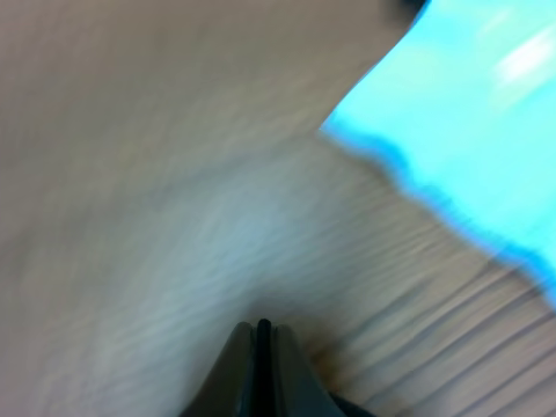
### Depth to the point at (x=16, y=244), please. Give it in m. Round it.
I'd say 0.18 m.

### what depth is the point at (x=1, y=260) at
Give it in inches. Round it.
Depth: 7 in.

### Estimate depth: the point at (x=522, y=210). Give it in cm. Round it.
18 cm from the camera.

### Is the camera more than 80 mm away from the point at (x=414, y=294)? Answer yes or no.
yes

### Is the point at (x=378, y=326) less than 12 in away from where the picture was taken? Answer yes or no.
yes

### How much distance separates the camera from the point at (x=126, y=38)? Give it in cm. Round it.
Maybe 21 cm.

